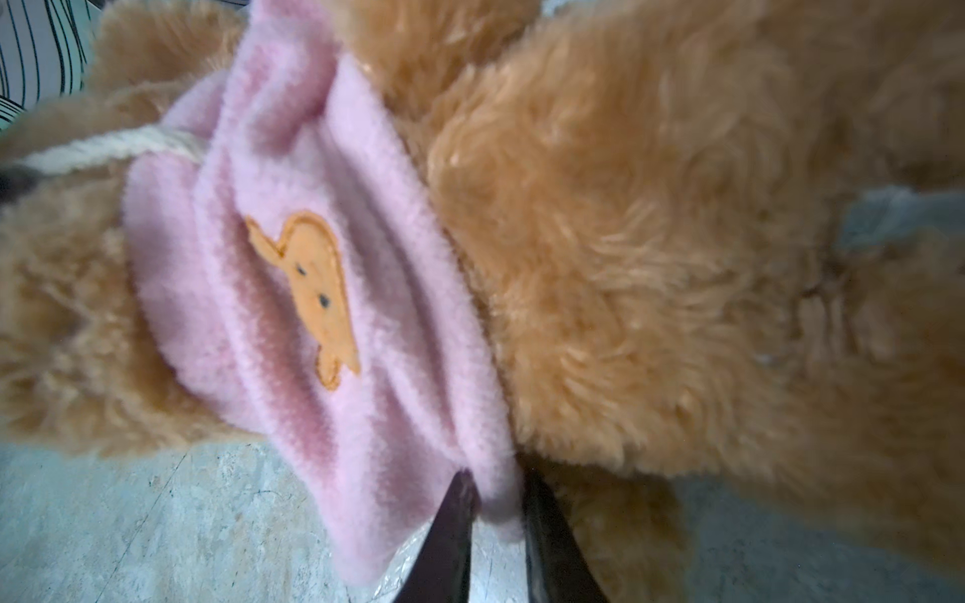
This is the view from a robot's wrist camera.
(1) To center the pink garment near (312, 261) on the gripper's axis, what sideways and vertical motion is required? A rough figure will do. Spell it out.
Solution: Four centimetres to the left; six centimetres up.
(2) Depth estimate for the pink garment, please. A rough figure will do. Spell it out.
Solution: Seven centimetres.
